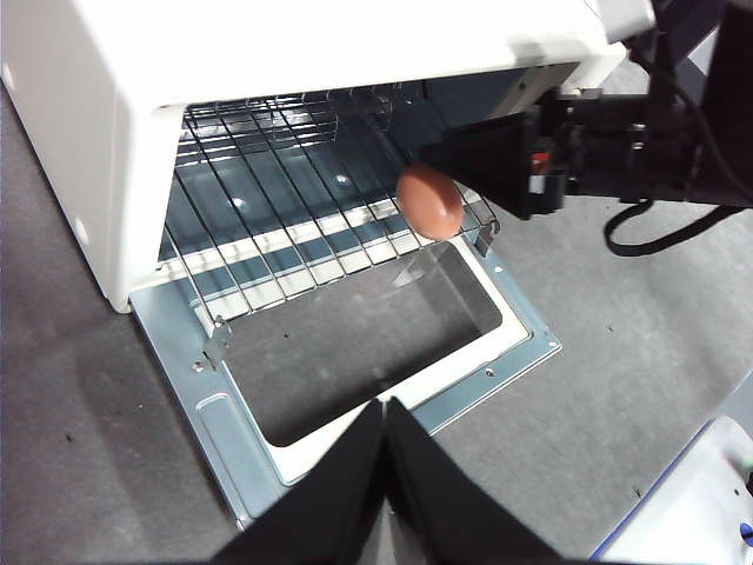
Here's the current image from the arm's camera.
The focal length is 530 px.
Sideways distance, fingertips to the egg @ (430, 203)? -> 3.0 cm right
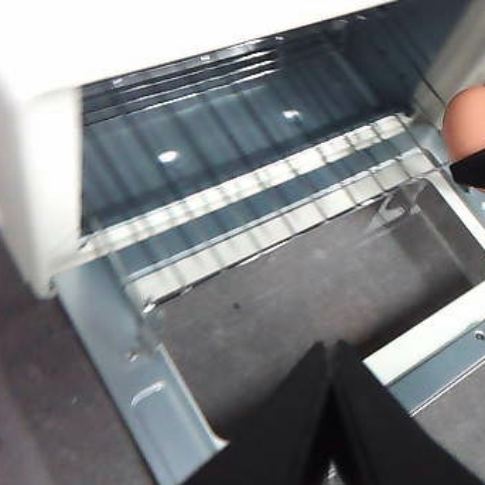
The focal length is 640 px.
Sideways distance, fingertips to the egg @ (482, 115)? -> 7.8 cm right
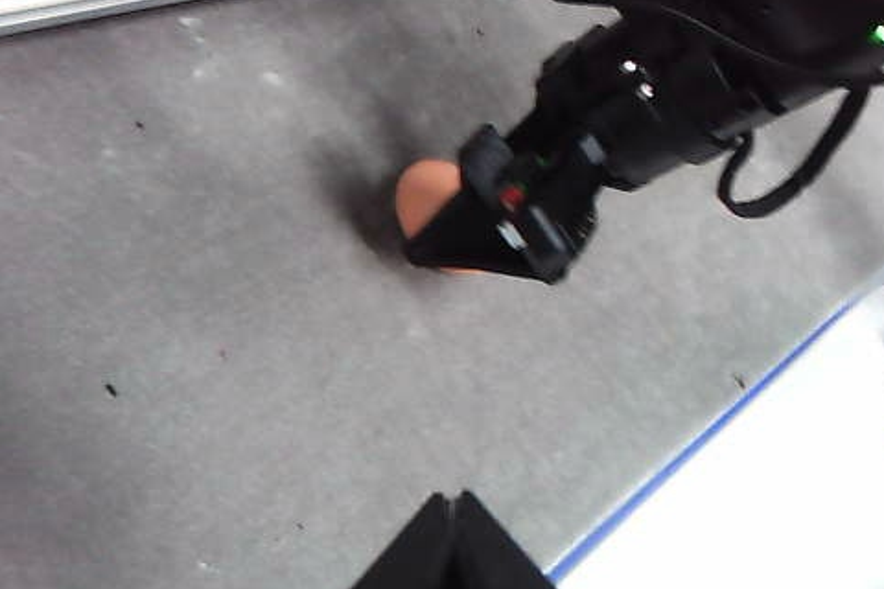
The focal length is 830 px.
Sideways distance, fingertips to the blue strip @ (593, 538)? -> 6.1 cm right
